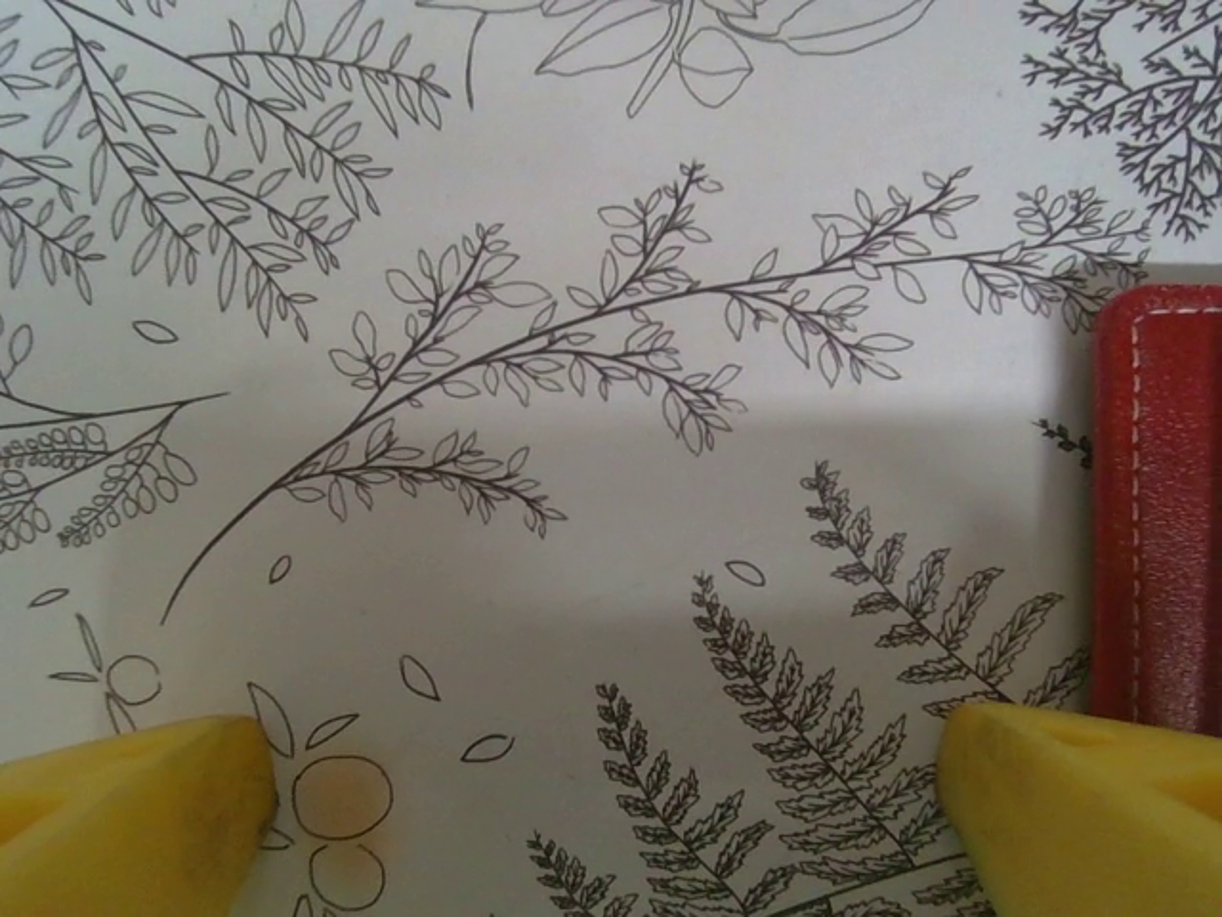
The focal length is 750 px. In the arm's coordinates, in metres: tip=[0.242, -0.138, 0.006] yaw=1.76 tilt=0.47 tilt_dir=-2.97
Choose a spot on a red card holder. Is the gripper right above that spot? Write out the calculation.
Red card holder: pixel (1156, 673)
Where the gripper would land: (631, 732)
Offset right in the picture ≈ 0.061 m
Offset up in the picture ≈ 0.009 m
Picture right, in the arm's axes = (cos(yaw), sin(yaw)) = (cos(1.76), sin(1.76)) = (-0.188, 0.982)
Picture up, in the arm's axes = (-sin(yaw), cos(yaw)) = (-0.982, -0.188)
Move = offset right * picture right + offset up * picture up = 0.061 * (-0.188, 0.982) + 0.009 * (-0.982, -0.188) = (-0.020, 0.058) m
New position = tip + move = (0.242, -0.138) + (-0.020, 0.058) = (0.222, -0.080) m
Distance to move = sqrt((-0.020)^2 + 0.058^2) = 0.061 m
Lined up (within 0.02 m)? 0.061 >= 0.02, so no
